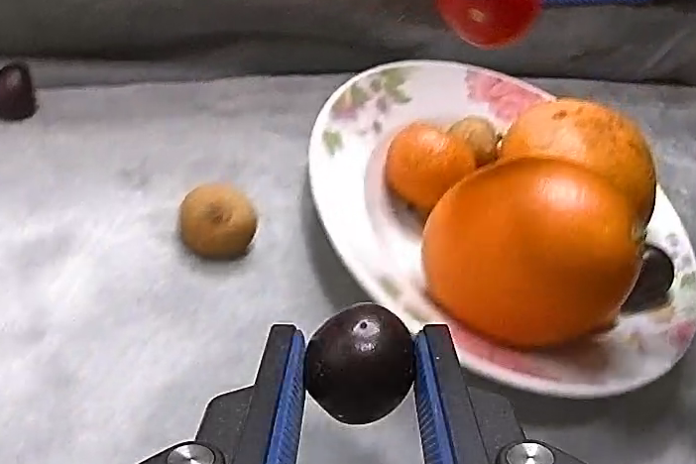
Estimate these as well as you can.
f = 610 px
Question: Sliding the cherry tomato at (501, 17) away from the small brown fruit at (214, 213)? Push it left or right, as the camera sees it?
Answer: right

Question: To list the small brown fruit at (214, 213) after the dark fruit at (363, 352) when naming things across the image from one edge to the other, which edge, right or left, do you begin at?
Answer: right

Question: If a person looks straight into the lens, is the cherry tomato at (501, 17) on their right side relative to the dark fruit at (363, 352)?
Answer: no

